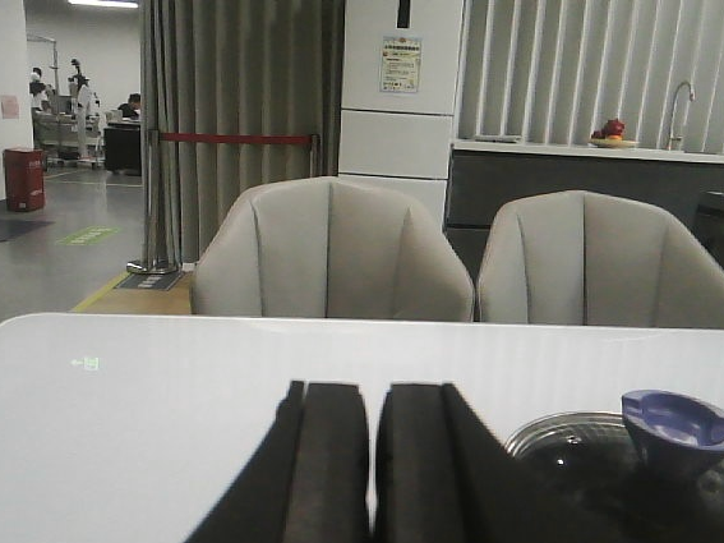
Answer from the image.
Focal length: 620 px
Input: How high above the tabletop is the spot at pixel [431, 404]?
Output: 238 mm
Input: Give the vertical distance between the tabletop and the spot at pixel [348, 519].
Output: 236 mm
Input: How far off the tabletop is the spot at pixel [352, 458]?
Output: 237 mm
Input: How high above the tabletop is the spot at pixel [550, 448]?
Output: 85 mm
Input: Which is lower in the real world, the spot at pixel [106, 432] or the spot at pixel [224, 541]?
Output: The spot at pixel [106, 432]
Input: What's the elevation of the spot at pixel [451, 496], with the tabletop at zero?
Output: 235 mm
